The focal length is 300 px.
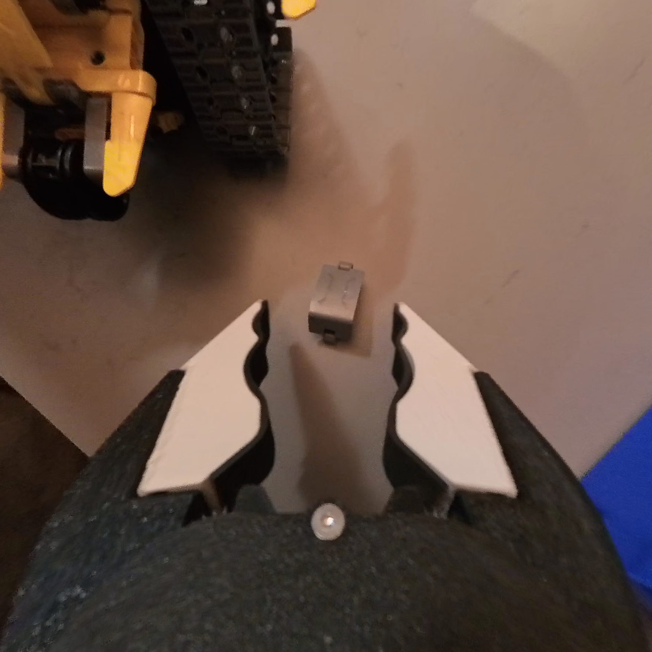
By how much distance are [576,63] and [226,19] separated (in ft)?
0.67

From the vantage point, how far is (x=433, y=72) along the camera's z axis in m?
0.19

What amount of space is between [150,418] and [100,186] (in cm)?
10.0

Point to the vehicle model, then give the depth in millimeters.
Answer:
(107, 74), 116 millimeters

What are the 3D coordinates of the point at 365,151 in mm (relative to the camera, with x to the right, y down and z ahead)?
(25, -107, 184)

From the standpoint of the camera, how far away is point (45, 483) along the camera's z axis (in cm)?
16.8

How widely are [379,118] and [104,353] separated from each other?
0.722 ft

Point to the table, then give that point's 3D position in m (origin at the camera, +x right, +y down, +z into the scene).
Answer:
(517, 170), at (0.115, -0.093, 0.176)

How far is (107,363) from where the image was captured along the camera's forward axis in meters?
0.18

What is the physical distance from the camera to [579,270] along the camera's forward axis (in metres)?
0.17

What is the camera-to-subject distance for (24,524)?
0.15m

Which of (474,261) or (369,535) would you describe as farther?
(474,261)

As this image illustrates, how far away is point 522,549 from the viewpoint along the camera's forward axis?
0.05m

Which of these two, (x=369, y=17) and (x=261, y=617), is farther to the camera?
(x=369, y=17)

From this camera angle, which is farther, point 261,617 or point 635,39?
point 635,39

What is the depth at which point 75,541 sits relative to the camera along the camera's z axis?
0.05 metres

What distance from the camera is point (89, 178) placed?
11.9 cm

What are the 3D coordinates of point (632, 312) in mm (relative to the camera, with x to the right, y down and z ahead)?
(173, -7, 162)

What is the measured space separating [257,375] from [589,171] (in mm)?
220
